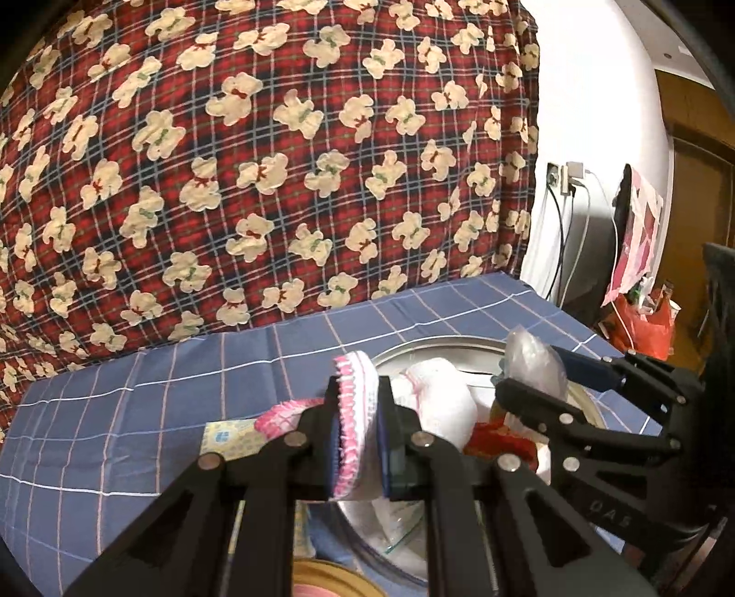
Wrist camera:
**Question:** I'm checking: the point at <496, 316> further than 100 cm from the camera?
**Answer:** No.

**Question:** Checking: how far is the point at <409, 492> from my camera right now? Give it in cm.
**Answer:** 6.5

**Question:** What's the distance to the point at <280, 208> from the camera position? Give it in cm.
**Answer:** 37.5

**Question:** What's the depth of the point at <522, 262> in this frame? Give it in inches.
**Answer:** 24.6

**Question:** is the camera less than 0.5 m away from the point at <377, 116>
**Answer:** Yes.

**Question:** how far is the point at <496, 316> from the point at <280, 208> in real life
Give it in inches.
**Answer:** 15.9

